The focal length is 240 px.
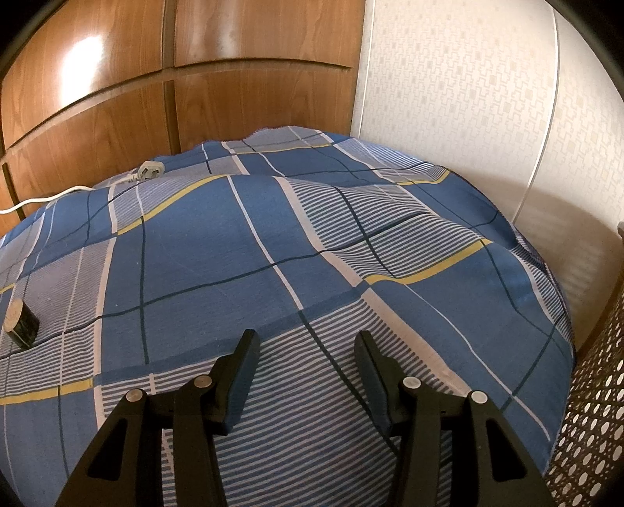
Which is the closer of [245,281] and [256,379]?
[256,379]

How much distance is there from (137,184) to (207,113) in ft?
0.749

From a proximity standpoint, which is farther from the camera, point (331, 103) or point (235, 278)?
point (331, 103)

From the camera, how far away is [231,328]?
0.122 metres

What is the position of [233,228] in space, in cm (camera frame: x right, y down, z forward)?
(-5.8, -3.3, 18.0)

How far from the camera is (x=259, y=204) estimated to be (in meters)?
0.183

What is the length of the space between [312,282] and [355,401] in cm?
7.6

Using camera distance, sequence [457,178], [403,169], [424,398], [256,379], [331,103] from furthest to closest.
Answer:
1. [331,103]
2. [403,169]
3. [457,178]
4. [256,379]
5. [424,398]

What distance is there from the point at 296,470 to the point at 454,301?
0.138 metres

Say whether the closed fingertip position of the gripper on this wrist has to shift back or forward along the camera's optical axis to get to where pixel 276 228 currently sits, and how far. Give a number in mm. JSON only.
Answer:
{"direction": "forward", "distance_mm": 53}

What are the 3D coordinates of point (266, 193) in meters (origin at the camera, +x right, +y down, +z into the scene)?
(-0.032, -0.062, 0.183)

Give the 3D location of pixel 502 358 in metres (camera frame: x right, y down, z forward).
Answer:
(0.117, 0.053, 0.101)

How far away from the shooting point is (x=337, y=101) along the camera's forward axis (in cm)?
42.3

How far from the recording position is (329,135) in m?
0.377

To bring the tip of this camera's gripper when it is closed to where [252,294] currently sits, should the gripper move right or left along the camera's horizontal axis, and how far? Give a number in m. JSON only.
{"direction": "left", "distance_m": 0.034}

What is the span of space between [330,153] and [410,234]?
230 mm

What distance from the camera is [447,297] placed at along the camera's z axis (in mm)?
142

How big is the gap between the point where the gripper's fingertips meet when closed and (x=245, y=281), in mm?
53

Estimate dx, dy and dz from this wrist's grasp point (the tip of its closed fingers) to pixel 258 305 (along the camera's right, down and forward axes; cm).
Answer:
(-2.9, -1.7, 0.5)

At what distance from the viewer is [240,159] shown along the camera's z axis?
0.973ft

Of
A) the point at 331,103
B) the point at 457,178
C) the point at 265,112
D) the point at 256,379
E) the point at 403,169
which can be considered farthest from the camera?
the point at 331,103

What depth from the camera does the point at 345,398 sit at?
97 millimetres

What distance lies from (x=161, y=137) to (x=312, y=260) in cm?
36.5

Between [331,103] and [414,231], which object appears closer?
[414,231]

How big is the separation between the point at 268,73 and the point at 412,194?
334 millimetres

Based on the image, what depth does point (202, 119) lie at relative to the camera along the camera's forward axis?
12.84 inches

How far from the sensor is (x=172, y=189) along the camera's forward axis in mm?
185
